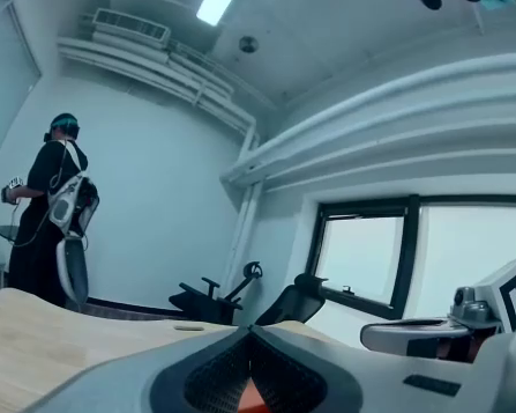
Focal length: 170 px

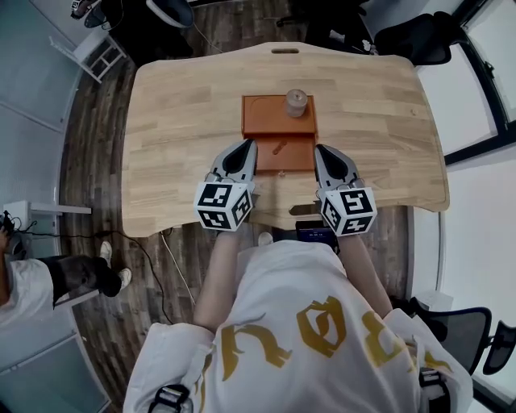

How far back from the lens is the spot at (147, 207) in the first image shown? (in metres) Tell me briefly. Around 1.76 m.
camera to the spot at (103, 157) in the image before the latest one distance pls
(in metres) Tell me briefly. About 1.52 m.
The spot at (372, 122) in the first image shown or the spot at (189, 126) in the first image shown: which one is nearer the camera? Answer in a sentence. The spot at (372, 122) in the first image shown is nearer the lens.
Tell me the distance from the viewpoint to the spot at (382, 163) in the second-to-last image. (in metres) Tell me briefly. 1.21 m or so.
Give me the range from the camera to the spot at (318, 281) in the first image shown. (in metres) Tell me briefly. About 1.18 m.
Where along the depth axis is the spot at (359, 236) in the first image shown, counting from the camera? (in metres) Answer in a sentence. The spot at (359, 236) in the first image shown sits about 1.45 m away.
